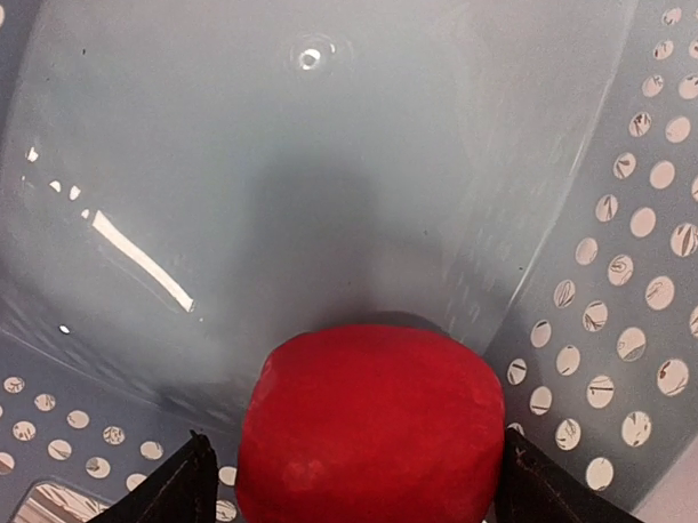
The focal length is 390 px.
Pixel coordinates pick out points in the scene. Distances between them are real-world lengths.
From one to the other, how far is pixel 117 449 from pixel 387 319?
0.341 ft

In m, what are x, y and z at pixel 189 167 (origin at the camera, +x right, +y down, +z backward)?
(-0.047, -0.027, -0.105)

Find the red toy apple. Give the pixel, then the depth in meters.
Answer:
(364,423), 0.078 meters

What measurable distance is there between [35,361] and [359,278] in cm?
13.0

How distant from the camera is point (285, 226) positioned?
114 millimetres

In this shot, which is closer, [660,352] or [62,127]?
[660,352]

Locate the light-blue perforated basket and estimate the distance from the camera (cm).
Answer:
(326, 155), 10.8 cm

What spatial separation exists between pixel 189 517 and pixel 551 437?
98 millimetres

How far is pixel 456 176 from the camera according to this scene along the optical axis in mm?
113

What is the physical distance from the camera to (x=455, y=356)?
0.307 ft

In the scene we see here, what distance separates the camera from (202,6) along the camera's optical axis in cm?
9.0

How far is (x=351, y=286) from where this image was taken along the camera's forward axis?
0.12 metres

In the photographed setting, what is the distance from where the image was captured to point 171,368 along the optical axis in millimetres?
126

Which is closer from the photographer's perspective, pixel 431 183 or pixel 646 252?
pixel 646 252

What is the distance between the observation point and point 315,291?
12.2 cm

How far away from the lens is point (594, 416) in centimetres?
8.2

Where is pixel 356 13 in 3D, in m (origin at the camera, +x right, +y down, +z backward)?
(0.002, -0.070, -0.095)

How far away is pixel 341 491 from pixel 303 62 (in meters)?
0.11
